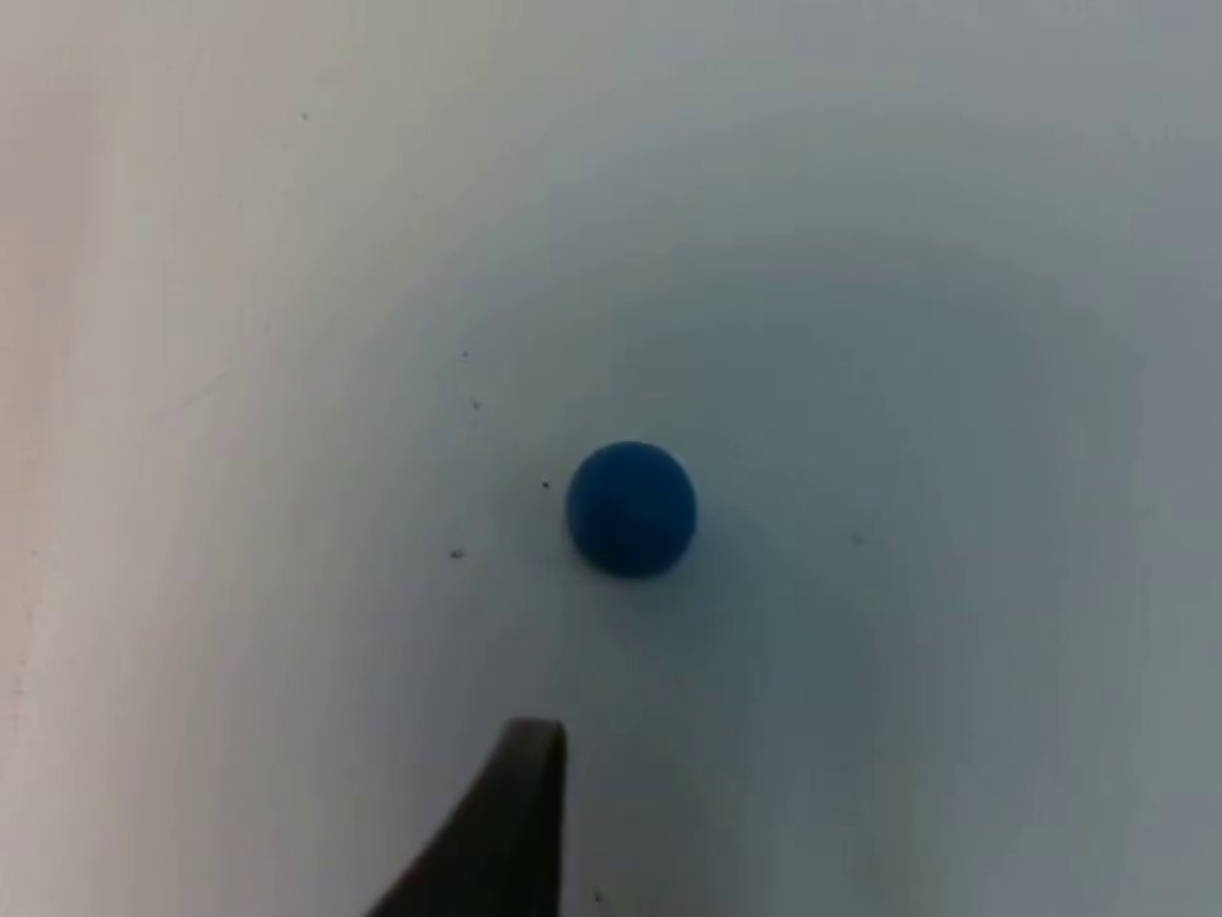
Q1. Depth reading at the blue ball? Round it.
A1. 0.40 meters

Q2. What's the minimum gripper opening that fits around the blue ball? Round it.
A2. 0.05 meters

